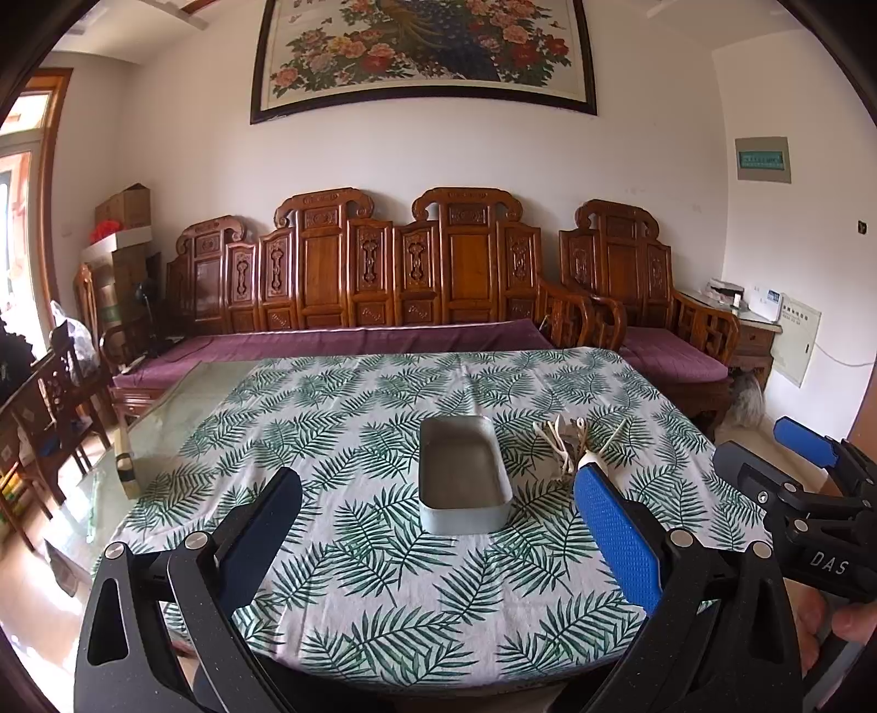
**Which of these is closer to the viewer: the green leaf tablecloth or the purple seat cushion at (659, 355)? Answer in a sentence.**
The green leaf tablecloth is closer.

